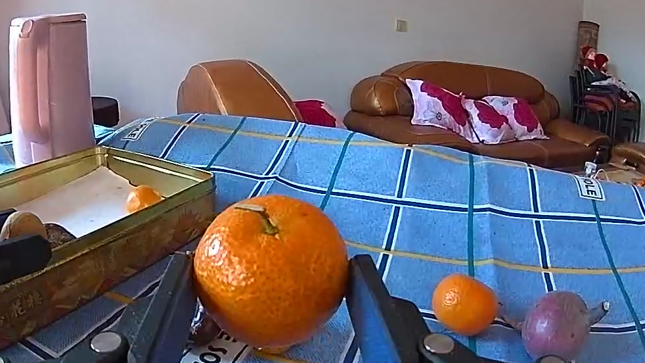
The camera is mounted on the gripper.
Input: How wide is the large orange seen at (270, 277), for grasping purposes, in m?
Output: ~0.043 m.
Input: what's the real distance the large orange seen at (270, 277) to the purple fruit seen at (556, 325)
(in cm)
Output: ~20.6 cm.
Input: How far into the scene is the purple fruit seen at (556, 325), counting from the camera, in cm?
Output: ~18.4 cm.
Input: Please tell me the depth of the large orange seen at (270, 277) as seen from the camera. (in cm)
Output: ~9.9 cm.
